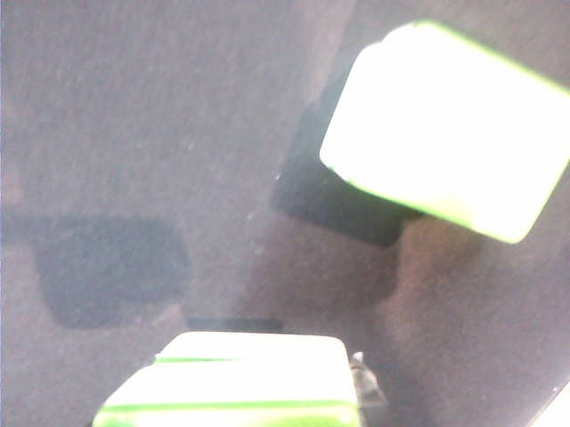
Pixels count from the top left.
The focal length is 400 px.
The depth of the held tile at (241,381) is 7.6 centimeters.
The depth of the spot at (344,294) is 14.2 centimeters.
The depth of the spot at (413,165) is 8.5 centimeters.
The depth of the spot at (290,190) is 12.9 centimeters.
